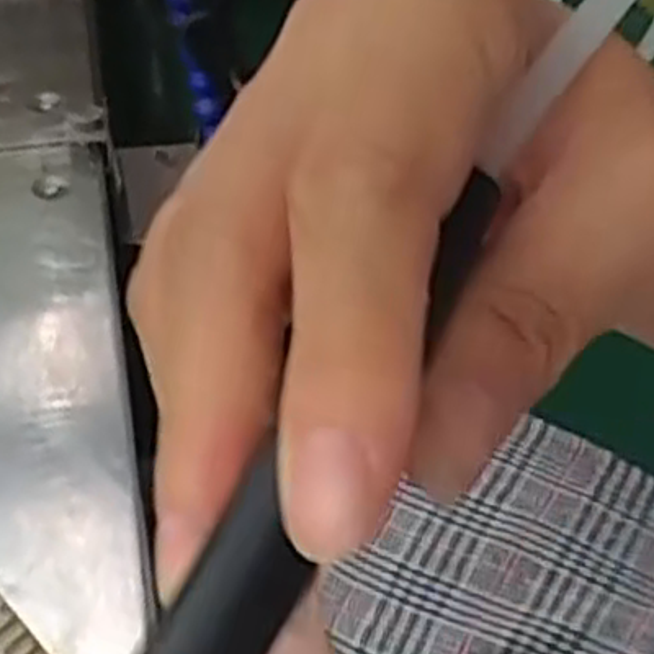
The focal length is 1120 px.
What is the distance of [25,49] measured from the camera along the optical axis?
31.93 inches

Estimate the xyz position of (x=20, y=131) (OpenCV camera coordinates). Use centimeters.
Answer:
(-18.5, -11.7, 65.8)

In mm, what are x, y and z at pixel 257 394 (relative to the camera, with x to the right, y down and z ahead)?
(-9, 9, 150)

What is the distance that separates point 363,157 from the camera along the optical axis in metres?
0.138

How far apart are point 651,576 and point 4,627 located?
0.828ft

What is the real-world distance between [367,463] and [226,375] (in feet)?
0.090

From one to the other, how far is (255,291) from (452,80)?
0.126ft

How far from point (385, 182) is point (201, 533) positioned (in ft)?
0.167

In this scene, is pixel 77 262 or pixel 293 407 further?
pixel 77 262

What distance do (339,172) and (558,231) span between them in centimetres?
3.9

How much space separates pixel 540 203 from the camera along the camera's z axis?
164 millimetres

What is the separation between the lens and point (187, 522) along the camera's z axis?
5.81 inches

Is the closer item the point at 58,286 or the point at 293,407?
the point at 293,407

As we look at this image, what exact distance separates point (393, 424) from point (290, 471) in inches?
0.52

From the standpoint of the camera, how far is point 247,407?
15.0cm

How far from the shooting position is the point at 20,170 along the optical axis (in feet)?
2.079

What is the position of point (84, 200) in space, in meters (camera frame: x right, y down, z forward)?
(-0.137, -0.071, 0.622)

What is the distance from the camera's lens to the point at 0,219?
612mm

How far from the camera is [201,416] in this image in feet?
0.489

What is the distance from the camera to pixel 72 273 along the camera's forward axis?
1.883 ft
